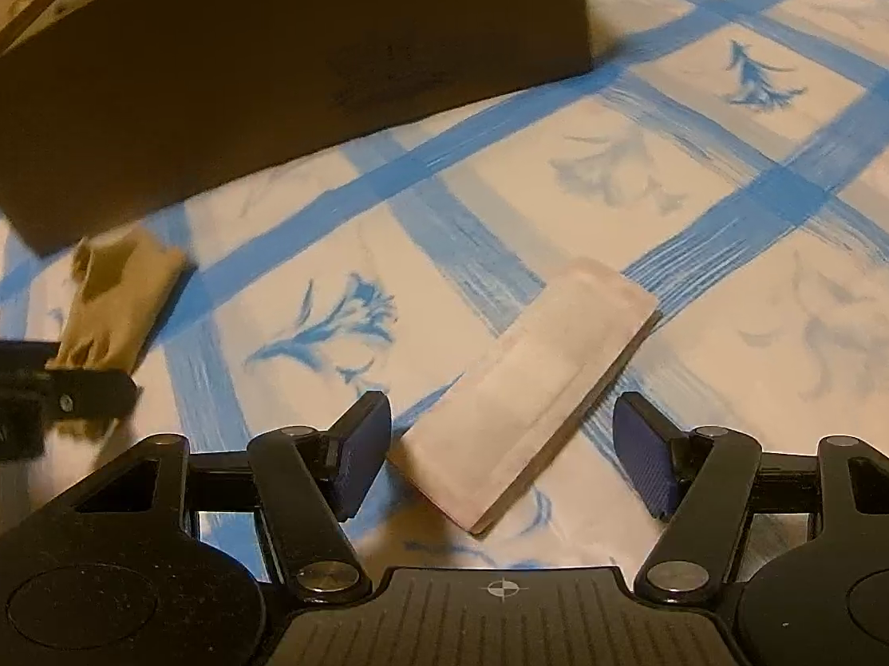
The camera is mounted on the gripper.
If the sock at pixel (121, 293) drifted to the left in the image, would it gain clearance from the flat pinkish-white packet at pixel (552, 372)?
yes
Consider two statements: the flat pinkish-white packet at pixel (552, 372) is to the right of the sock at pixel (121, 293), and the flat pinkish-white packet at pixel (552, 372) is to the left of the sock at pixel (121, 293). Which statement holds, the second claim or the first claim?
the first claim
